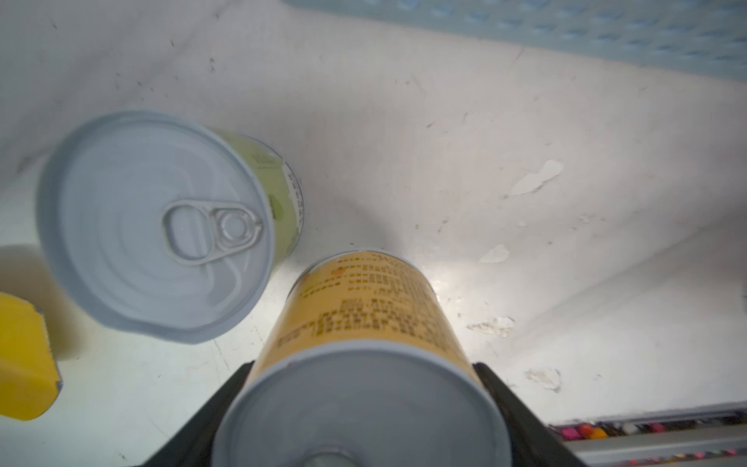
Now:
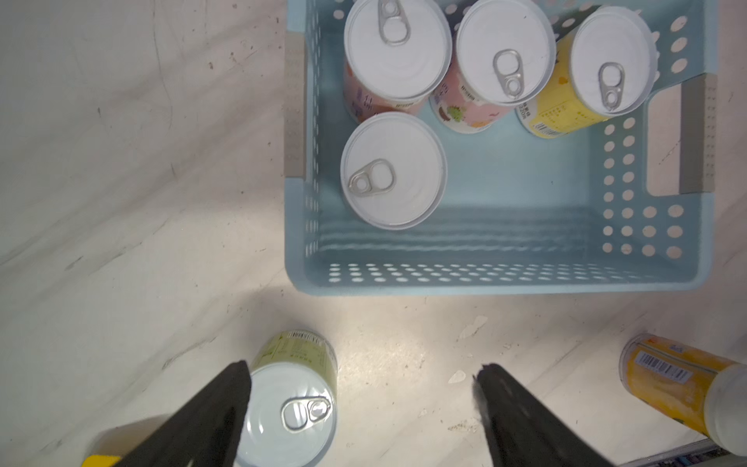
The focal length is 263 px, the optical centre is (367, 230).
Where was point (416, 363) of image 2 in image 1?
[433, 224]
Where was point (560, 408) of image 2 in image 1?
[640, 322]
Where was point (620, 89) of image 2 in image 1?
out of view
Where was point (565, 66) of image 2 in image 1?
out of view
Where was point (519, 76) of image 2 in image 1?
out of view
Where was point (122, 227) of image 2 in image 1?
out of view
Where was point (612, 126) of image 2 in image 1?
out of view
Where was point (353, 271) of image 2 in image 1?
out of view
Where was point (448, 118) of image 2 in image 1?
out of view
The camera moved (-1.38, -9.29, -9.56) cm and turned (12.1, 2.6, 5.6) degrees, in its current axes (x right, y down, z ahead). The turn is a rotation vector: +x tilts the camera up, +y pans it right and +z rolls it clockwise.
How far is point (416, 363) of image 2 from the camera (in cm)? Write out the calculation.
Same point in image 1: (433, 224)
Lens distortion: small, but non-square pixels can throw off triangulation
Depth ≈ 24.9 cm
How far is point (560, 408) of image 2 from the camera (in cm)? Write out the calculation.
Same point in image 1: (640, 322)
Lens distortion: small, but non-square pixels can throw off triangulation
Depth ≈ 26.8 cm
